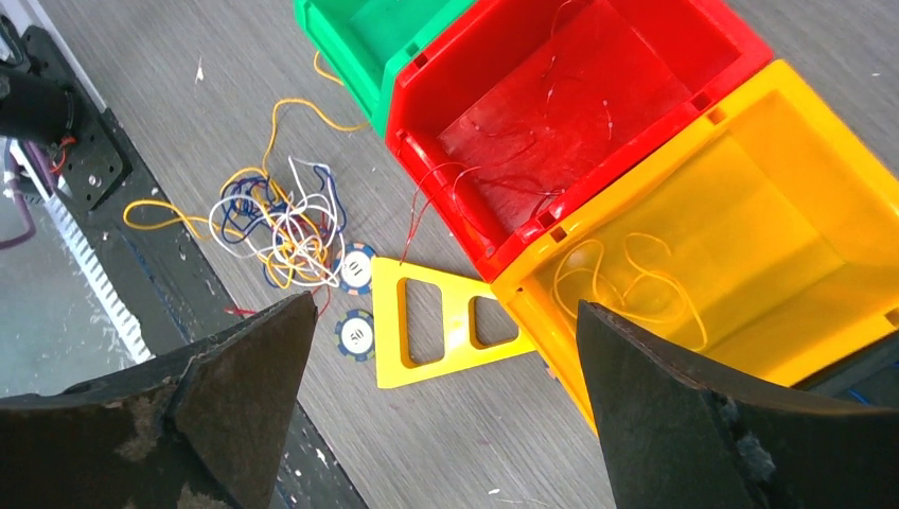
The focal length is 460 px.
Which way, right or left, is the wrong direction to pan the camera to centre the yellow plastic bin @ (741, 232)?

Left.

Turning the picture 90 degrees clockwise into portrait, which half would hold the yellow plastic bin @ (741, 232), the top or bottom?

Bottom.

